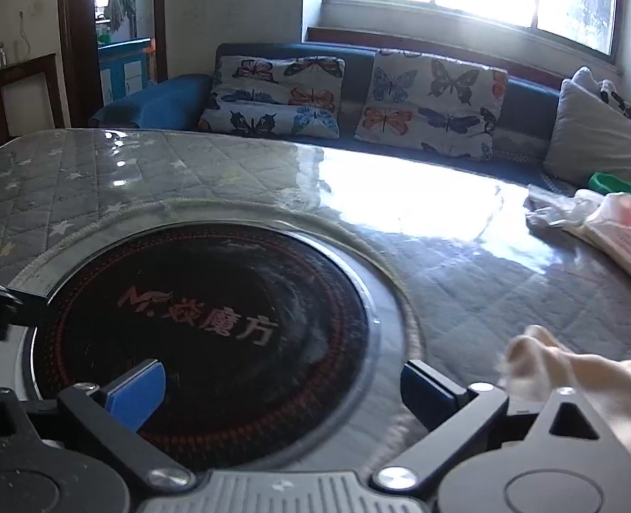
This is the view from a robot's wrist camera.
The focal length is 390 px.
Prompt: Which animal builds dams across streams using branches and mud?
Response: Beavers build dams out of branches and mud.

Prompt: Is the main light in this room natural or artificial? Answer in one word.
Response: Natural

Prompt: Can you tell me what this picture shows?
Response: A gripper is held over a table with a round black panel set in its covered top, with a blue sofa and cushions behind it under a window.

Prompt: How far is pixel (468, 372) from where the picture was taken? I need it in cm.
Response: Estimated at 21.2 cm.

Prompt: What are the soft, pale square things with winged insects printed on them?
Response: They are cushions with a butterfly pattern.

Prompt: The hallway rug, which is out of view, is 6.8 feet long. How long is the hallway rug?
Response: 6.8 feet

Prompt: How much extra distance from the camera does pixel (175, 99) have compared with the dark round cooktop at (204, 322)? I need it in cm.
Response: It's 119.9 cm farther away.

